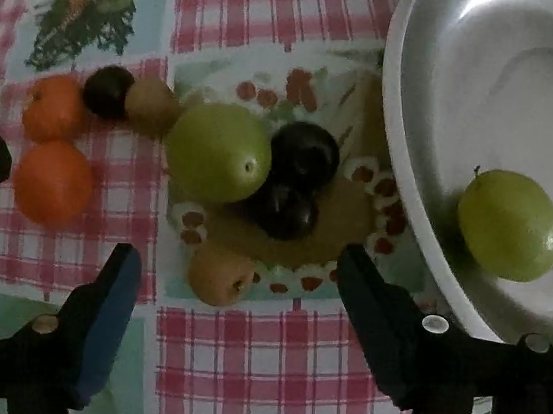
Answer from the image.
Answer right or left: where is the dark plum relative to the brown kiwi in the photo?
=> Left
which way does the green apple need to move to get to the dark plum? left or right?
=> Left
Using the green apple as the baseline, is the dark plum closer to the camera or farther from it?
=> Farther
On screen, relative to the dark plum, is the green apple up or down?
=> Down
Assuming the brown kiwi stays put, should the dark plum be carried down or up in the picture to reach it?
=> Down
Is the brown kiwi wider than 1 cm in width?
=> Yes
